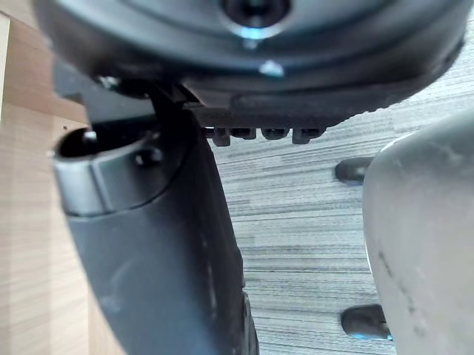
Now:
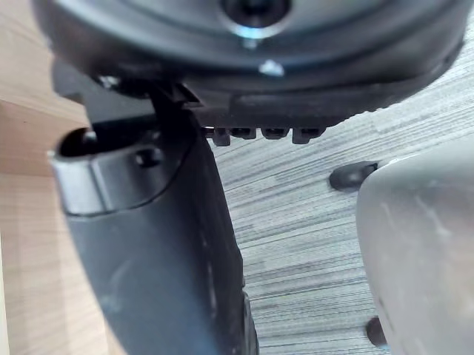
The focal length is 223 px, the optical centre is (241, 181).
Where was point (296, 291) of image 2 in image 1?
[280, 270]
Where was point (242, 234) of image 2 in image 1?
[237, 208]
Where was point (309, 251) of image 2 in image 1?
[300, 235]
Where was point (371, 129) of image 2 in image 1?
[388, 125]
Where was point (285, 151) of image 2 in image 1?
hidden
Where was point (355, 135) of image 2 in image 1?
[370, 129]
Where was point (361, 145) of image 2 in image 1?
[374, 140]
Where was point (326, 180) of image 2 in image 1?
[331, 169]
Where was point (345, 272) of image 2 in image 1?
[331, 260]
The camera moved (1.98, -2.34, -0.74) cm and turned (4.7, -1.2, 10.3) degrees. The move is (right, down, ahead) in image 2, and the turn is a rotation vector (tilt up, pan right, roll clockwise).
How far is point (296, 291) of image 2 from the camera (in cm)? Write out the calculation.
Same point in image 1: (280, 270)
Lens distortion: small
With the camera's turn undone = (280, 270) rotated by (-4.7, 1.2, -10.3) degrees = (304, 283)
Parallax in x = 304 - 296 = 8 px, too small to triangulate
Depth by eye ~ 59.0 cm
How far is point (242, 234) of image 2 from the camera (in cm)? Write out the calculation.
Same point in image 1: (237, 208)
Lens distortion: small
With the camera's turn undone = (237, 208) rotated by (-4.7, 1.2, -10.3) degrees = (248, 227)
Parallax in y = 227 - 234 = -7 px, too small to triangulate
Depth by eye ~ 66.4 cm
